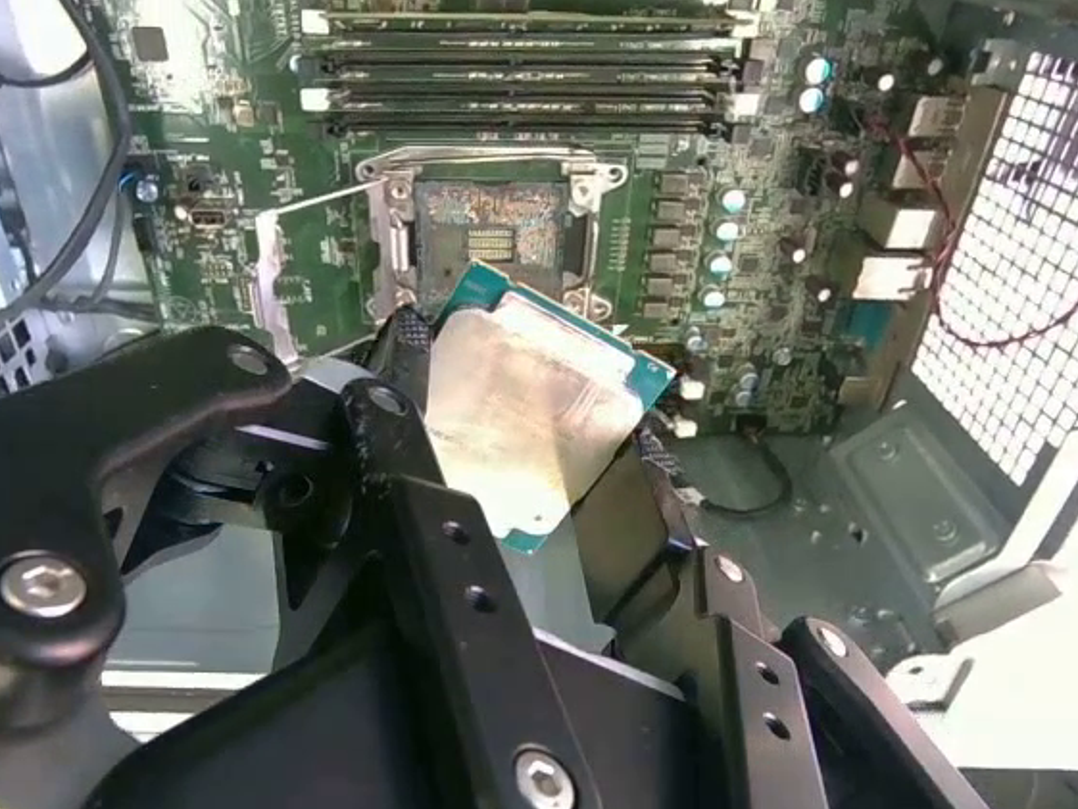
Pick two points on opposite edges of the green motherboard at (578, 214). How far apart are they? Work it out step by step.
Real span ≈ 28.4 cm
Edge pixels: (135, 214), (857, 214)
Apparent span = 857 - 135 = 722 px
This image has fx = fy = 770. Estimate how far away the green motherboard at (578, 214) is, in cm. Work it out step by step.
Depth = focal length · real span / apparent span = 770 · 28.4 / 722 = 30.3 cm
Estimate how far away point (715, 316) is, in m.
0.321
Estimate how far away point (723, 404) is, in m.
0.346
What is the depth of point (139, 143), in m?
0.286
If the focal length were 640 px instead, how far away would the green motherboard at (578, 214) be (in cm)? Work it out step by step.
Depth = focal length · real span / apparent span = 640 · 28.4 / 722 = 25.2 cm
